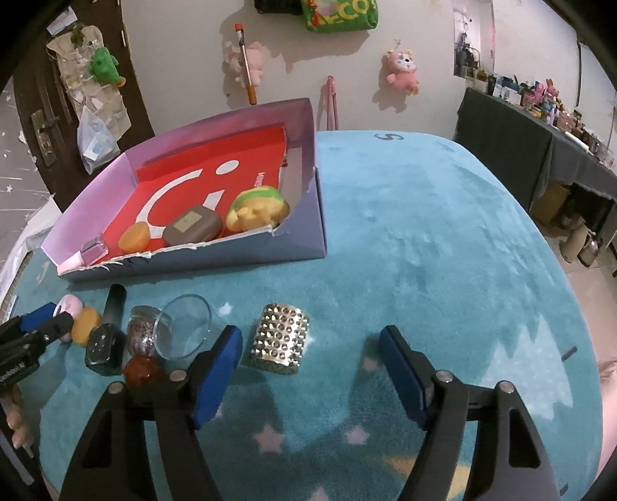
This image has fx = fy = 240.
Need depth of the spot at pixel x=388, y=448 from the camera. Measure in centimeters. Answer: 8.3 centimeters
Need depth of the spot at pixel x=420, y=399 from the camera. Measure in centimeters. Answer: 6.2 centimeters
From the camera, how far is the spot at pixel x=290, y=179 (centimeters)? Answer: 23.6 centimeters
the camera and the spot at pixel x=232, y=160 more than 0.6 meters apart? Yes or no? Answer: No
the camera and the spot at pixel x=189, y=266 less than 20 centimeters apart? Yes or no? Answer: Yes
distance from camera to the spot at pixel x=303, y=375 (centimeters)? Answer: 11.4 centimeters
